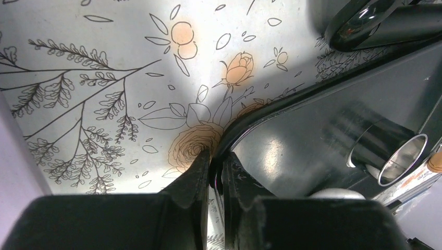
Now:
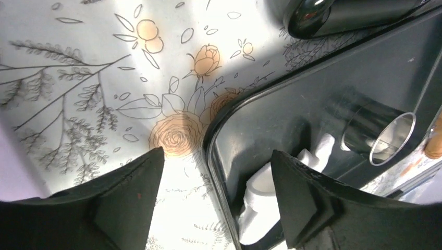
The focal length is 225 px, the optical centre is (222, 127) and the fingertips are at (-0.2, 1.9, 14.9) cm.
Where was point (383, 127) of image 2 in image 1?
[395, 148]
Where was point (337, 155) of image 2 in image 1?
[342, 172]
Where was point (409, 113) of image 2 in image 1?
[422, 135]
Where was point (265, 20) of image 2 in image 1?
[303, 28]
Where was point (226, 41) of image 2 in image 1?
[262, 49]
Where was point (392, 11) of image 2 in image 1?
[435, 26]
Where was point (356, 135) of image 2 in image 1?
[364, 152]
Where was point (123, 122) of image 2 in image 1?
[143, 133]
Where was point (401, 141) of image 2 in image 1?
[407, 161]
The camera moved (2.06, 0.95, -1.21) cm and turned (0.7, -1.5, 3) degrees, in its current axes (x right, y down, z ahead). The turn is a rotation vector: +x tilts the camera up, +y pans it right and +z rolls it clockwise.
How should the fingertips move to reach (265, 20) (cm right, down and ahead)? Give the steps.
In image 1: (303, 28)
Lens distortion: small
With the camera's turn undone = (303, 28) rotated by (-0.7, 1.5, -3) degrees = (304, 26)
Parallax in x = 304 - 265 = 39 px
Pixels from centre = 304 - 222 = 82 px
Depth = (focal length · move right - pixels from centre · move ahead) / parallax = (225 · 2.06 - 82 · (-1.21)) / 39 = (463.5 - (-99.22)) / 39 = 562.72 / 39 = 14.4 cm
Right of the camera = (x - centre x) · depth / focal length = (265 - 222) · 14.4 / 225 = 2.8 cm
Down from the camera = (y - centre y) · depth / focal length = (20 - 127) · 14.4 / 225 = -6.8 cm
Offset = (right, down, depth) - fingertips = (2.8, -6.8, 14.4) - (-0.2, 1.9, 14.9) = (3.0, -8.7, -0.5) cm
Between the fingers? no
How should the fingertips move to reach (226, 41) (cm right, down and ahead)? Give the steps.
In image 1: (262, 49)
Lens distortion: small
With the camera's turn undone = (262, 49) rotated by (-0.7, 1.5, -3) degrees = (264, 50)
Parallax in x = 264 - 226 = 38 px
Pixels from centre = 264 - 222 = 42 px
Depth = (focal length · move right - pixels from centre · move ahead) / parallax = (225 · 2.06 - 42 · (-1.21)) / 38 = (463.5 - (-50.82)) / 38 = 514.32 / 38 = 13.5 cm
Right of the camera = (x - centre x) · depth / focal length = (226 - 222) · 13.5 / 225 = 0.2 cm
Down from the camera = (y - centre y) · depth / focal length = (41 - 127) · 13.5 / 225 = -5.2 cm
Offset = (right, down, depth) - fingertips = (0.2, -5.2, 13.5) - (-0.2, 1.9, 14.9) = (0.4, -7.1, -1.4) cm
Between the fingers? no
